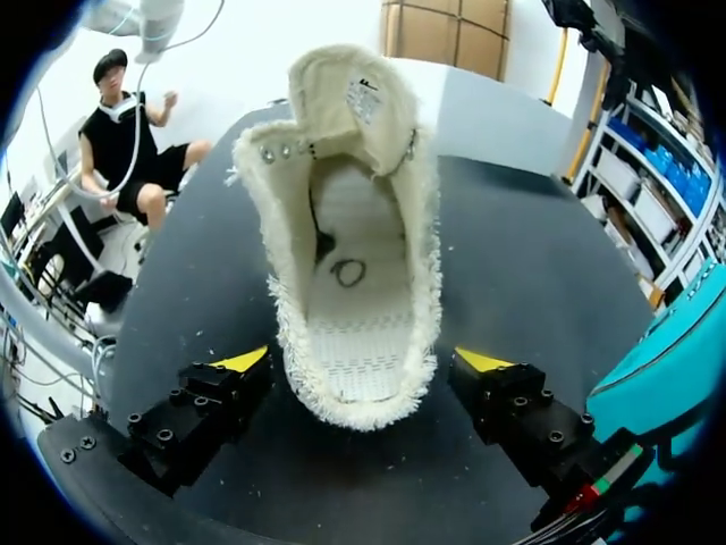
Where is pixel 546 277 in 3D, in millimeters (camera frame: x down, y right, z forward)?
(8, 176, 182)

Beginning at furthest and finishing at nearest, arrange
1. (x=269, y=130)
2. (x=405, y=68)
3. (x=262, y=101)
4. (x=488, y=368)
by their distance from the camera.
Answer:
(x=262, y=101), (x=405, y=68), (x=269, y=130), (x=488, y=368)

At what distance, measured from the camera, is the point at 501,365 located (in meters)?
0.078

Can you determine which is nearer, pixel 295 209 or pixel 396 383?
pixel 396 383

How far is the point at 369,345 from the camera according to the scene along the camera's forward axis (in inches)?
4.94

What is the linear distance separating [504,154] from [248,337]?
16.89 inches

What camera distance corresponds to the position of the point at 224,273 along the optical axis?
16.3 centimetres

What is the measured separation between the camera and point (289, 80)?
101 mm

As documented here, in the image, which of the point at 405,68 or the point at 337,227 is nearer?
the point at 337,227

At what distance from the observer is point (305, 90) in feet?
0.361

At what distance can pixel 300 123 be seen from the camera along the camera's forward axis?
125 millimetres

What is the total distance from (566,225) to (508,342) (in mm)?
243

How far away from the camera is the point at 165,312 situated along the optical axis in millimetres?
135

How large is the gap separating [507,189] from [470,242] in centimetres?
15.8

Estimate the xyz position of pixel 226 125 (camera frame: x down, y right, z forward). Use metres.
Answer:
(-0.927, -0.884, 1.168)

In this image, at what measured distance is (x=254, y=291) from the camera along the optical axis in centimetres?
15.5

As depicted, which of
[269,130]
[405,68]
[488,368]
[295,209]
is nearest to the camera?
[488,368]

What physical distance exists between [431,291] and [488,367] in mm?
41

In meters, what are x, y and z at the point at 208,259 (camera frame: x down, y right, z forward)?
(-0.008, -0.128, 0.170)

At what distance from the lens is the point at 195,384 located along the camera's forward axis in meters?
0.060

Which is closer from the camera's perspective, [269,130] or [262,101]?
[269,130]

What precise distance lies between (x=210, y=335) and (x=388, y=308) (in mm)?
117

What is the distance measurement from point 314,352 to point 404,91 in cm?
14.3
